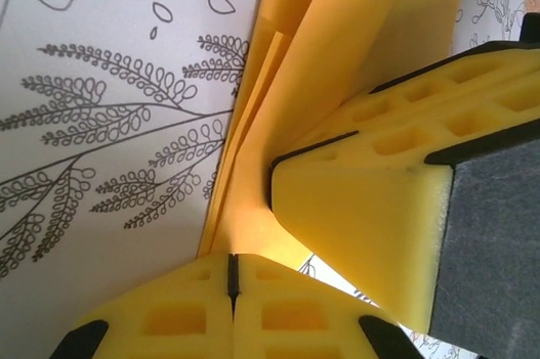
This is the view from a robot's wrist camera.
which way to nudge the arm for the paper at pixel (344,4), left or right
right

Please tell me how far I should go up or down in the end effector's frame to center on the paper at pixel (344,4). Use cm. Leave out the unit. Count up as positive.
5.7

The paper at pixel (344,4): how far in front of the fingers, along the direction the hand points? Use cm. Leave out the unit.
2.9

